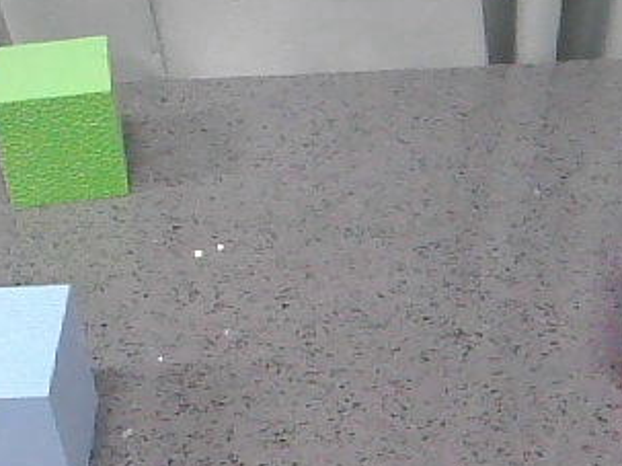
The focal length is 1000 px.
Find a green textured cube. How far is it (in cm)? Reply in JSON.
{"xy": [52, 103], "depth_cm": 49.0}
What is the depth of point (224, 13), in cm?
60.5
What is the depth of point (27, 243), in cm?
50.4
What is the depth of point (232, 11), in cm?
60.4
